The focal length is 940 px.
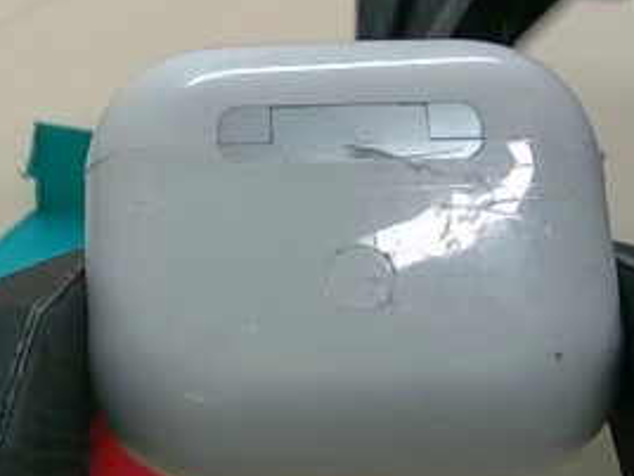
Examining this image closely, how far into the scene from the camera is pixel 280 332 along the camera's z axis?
0.086 meters

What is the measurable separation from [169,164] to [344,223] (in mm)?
18

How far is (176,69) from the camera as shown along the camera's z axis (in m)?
0.095

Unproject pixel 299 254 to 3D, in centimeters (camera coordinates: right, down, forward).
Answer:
(-0.2, 0.2, 8.8)

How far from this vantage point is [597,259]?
0.299 ft

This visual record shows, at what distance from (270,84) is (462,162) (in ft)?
0.068

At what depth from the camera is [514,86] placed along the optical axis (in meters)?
0.096

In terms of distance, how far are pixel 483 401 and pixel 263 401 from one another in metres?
0.020

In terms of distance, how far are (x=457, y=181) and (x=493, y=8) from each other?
0.059 m

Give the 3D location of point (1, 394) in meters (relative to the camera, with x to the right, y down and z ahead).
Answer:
(-0.024, 0.012, 0.070)

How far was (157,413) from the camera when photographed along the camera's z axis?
0.085 metres

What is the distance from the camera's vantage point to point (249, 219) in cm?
8.9

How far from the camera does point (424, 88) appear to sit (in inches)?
3.74

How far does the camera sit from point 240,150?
0.300 ft

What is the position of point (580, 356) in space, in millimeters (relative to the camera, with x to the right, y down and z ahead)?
(24, 11, 87)

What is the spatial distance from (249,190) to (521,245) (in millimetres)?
26

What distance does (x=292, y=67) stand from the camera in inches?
3.73
